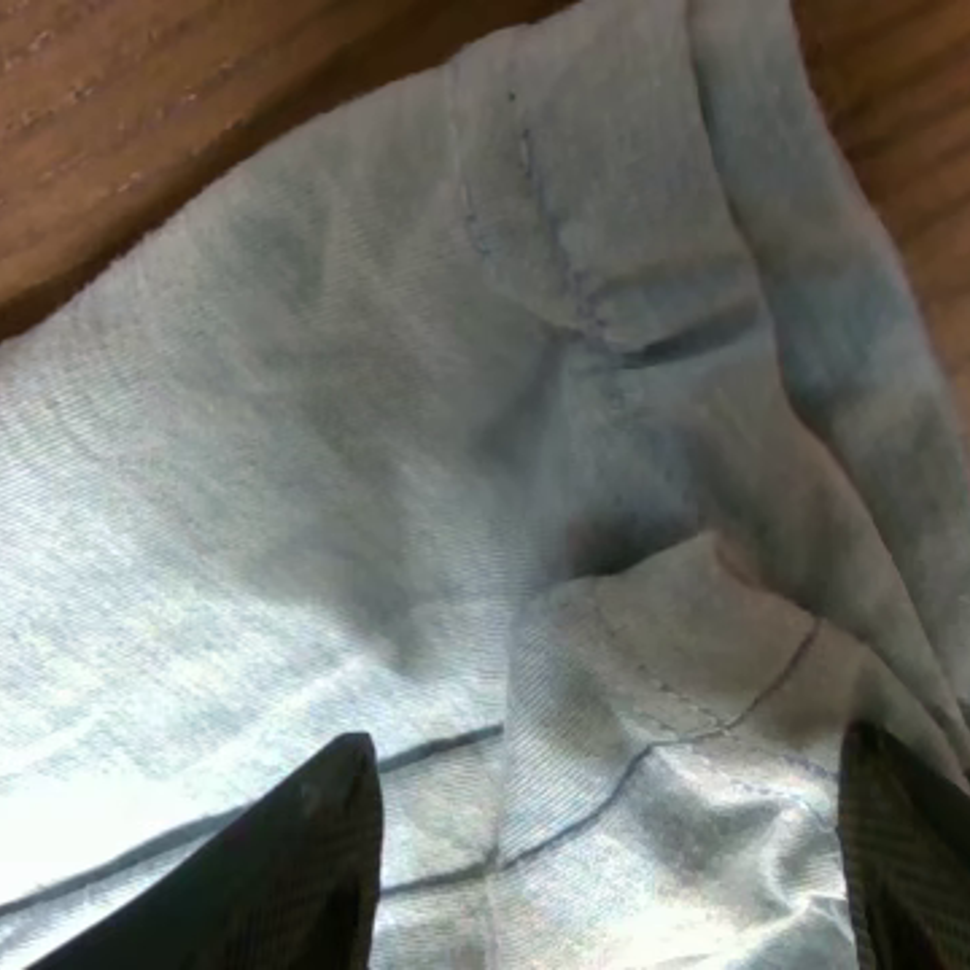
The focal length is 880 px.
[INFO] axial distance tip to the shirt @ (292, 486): 1.9 centimetres
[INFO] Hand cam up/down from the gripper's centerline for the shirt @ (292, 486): up
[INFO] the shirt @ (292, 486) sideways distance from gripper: left 3.6 centimetres
